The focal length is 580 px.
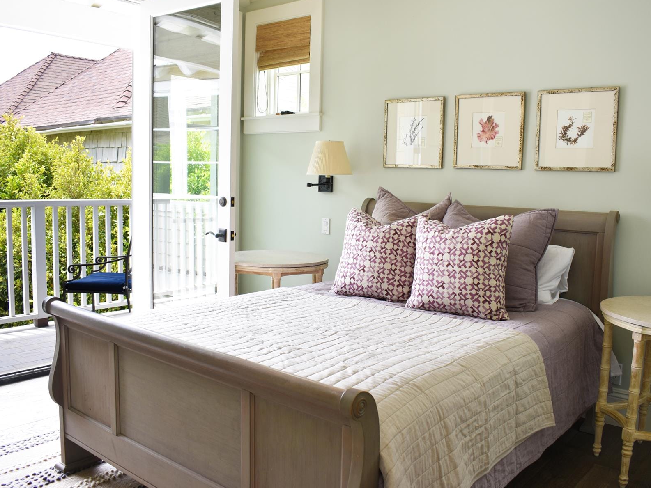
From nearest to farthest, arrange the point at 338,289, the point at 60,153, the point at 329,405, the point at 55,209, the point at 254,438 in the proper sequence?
the point at 329,405 < the point at 254,438 < the point at 338,289 < the point at 55,209 < the point at 60,153

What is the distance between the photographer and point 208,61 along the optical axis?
3354mm

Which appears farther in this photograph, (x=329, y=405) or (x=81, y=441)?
(x=81, y=441)

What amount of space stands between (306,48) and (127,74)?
5.16 m

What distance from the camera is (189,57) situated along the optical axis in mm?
3445

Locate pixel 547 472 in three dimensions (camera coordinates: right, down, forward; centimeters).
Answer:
(91, 93, 233)

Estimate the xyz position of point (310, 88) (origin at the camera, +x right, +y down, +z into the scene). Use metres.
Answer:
(-0.10, -1.02, 3.81)

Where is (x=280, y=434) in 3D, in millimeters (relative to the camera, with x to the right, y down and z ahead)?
(-119, 503, 1523)

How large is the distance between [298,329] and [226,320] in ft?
1.03

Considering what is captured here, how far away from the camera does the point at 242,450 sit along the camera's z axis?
160 cm

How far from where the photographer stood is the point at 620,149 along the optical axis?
8.83 ft

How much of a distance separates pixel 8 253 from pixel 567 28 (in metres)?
4.11

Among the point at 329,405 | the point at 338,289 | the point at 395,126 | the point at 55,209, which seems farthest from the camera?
the point at 55,209

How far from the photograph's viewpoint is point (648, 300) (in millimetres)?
2443

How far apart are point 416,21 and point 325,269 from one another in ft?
5.26

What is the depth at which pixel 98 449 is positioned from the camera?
2.14 metres

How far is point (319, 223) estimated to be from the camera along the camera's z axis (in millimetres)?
3885

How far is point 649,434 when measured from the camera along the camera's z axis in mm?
2236

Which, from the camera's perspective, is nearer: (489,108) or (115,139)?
(489,108)

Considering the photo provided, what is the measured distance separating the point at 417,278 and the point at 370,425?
131cm

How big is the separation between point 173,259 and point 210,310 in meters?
1.30

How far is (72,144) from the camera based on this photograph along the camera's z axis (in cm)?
706
